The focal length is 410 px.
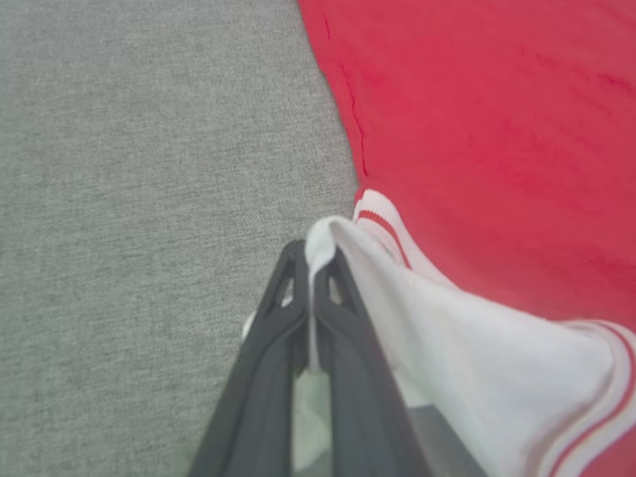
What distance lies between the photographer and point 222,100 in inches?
7.19

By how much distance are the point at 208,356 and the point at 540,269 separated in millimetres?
123

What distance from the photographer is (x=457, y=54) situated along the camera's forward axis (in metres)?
0.201

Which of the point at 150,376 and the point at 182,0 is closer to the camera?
the point at 150,376

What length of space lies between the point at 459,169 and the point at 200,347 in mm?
123

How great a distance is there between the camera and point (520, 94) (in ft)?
0.616

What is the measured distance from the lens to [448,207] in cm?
16.0

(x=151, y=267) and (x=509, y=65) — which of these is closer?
(x=151, y=267)

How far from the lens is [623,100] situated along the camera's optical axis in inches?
7.34

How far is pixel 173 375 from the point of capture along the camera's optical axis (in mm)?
135

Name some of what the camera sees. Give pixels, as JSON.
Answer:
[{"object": "white sleeve", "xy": [466, 368]}]

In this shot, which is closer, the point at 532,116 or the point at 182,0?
the point at 532,116

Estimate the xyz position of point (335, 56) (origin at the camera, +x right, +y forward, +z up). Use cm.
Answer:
(0.8, 19.6, 9.0)

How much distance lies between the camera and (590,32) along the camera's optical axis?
211 mm

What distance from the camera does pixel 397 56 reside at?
19.9cm

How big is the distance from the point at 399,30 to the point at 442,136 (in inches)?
2.90

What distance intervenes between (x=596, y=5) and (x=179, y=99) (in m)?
0.241

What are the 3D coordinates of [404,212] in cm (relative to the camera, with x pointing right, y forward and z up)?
(3.3, 15.8, 1.0)
